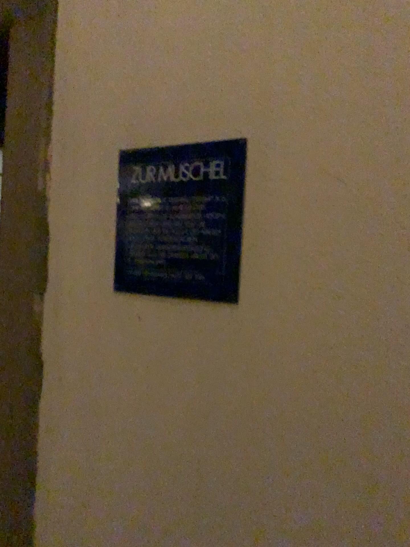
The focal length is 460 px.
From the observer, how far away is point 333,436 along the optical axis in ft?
2.26

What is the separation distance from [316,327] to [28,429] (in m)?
0.76

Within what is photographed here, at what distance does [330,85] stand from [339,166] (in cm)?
13

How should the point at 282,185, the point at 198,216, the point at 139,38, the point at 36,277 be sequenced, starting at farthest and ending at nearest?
the point at 36,277 > the point at 139,38 > the point at 198,216 > the point at 282,185

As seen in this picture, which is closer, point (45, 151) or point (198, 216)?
point (198, 216)

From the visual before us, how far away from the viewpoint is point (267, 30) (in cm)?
76

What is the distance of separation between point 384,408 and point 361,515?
16 centimetres

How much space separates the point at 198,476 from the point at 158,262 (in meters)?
0.39

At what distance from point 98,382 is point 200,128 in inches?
21.2

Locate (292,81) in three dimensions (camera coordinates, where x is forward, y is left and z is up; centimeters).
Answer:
(73, -14, 30)

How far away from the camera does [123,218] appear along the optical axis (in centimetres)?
90

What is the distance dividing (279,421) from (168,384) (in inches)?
8.7

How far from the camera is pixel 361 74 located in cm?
68

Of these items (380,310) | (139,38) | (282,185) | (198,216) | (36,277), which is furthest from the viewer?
(36,277)

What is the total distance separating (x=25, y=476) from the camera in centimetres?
108

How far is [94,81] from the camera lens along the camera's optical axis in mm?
952

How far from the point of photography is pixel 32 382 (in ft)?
3.46

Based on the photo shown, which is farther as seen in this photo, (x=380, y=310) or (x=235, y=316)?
(x=235, y=316)

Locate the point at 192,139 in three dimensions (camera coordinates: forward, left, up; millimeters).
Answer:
(825, 21, 231)

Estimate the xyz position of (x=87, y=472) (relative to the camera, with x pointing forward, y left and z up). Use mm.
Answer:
(947, 240, -421)

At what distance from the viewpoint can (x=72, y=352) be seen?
973 millimetres

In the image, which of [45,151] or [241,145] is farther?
[45,151]

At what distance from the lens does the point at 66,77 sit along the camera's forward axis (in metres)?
0.99
